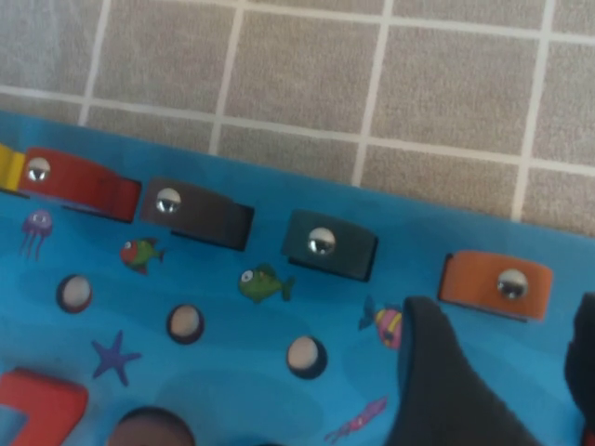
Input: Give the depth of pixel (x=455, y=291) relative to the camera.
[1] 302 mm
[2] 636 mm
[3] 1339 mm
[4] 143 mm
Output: [4]
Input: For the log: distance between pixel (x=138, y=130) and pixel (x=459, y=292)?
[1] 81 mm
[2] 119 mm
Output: [2]
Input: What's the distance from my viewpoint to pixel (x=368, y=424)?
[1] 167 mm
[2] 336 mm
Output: [1]
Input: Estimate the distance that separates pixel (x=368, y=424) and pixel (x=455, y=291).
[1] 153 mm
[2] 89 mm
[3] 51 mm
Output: [3]
